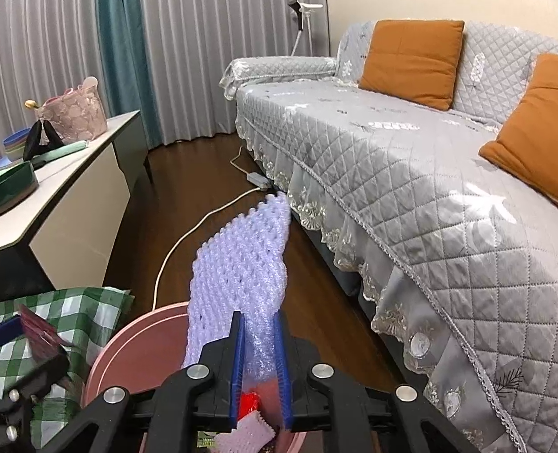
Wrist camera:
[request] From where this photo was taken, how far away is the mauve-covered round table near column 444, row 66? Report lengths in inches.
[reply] not in this picture
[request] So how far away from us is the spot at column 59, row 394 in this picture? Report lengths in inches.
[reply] 6.5 in
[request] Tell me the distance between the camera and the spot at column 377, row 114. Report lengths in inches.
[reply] 23.2 in
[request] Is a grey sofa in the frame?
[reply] yes
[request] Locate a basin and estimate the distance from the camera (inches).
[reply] column 114, row 354, 10.3 in
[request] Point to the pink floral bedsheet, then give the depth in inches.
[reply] pink floral bedsheet not found
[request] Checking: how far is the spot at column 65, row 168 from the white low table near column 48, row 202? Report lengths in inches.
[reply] 7.6 in
